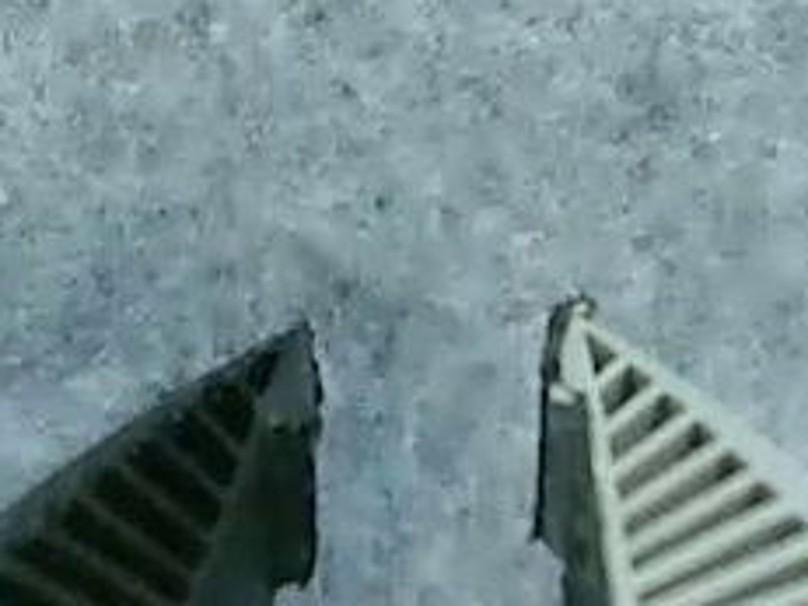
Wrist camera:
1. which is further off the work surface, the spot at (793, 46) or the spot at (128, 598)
the spot at (128, 598)
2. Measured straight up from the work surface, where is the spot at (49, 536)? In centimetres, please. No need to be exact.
roughly 4 centimetres
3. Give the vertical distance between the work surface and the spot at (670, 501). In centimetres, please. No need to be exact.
roughly 3 centimetres
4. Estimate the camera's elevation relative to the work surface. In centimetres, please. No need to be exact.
roughly 14 centimetres
